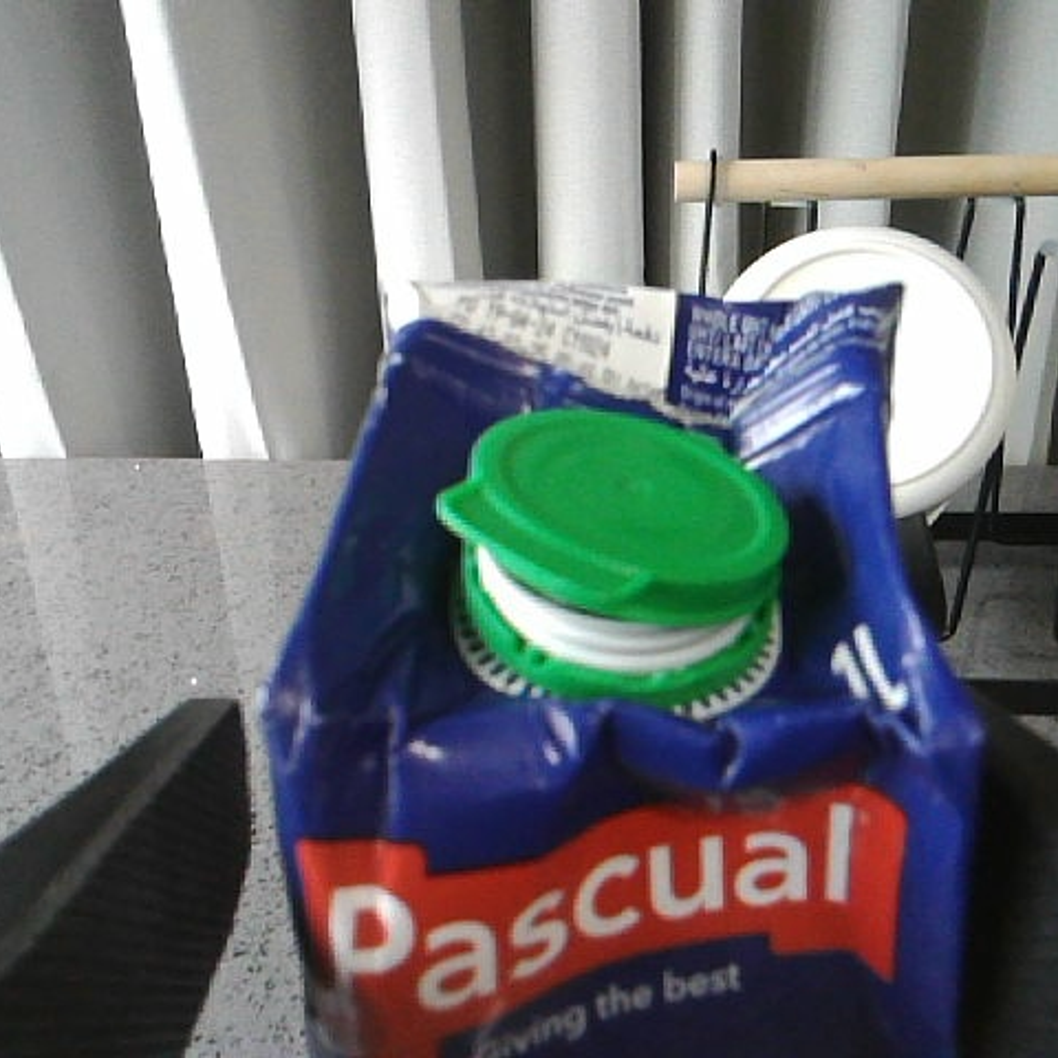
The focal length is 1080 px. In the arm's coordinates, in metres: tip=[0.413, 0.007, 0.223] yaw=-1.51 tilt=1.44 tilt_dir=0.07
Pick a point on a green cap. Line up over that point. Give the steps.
Green cap: at (622, 516)
Going straight down, the gripper lands at: (582, 793)
Gap right in the image ≈ 0.004 m
Gap up in the image ≈ -0.003 m
Image right, in the arm's axes = (cos(yaw), sin(yaw)) = (cos(-1.51), sin(-1.51)) = (0.061, -0.998)
Image up, in the arm's axes = (-sin(yaw), cos(yaw)) = (0.998, 0.061)
Move = gap right * image right + gap up * image up = 0.004 * (0.061, -0.998) + (-0.003) * (0.998, 0.061) = (-0.003, -0.004) m
New position = tip + move = (0.413, 0.007) + (-0.003, -0.004) = (0.410, 0.003) m
Distance to move = sqrt((-0.003)^2 + (-0.004)^2) = 0.005 m
Lined up to begin with (within 0.02 m)? 0.005 < 0.02, so yes
